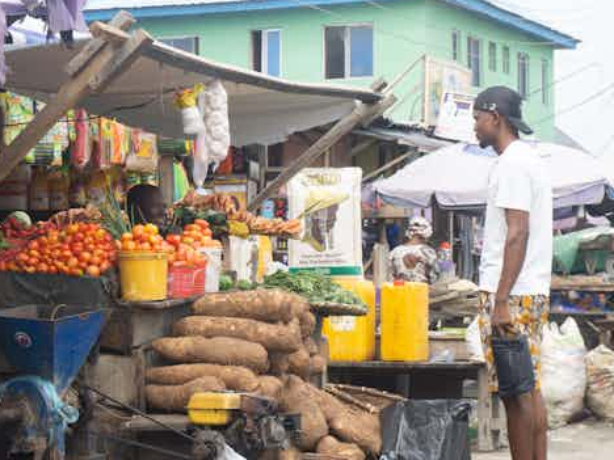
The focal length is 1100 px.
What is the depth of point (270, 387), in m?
6.801
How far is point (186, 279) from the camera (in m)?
7.145
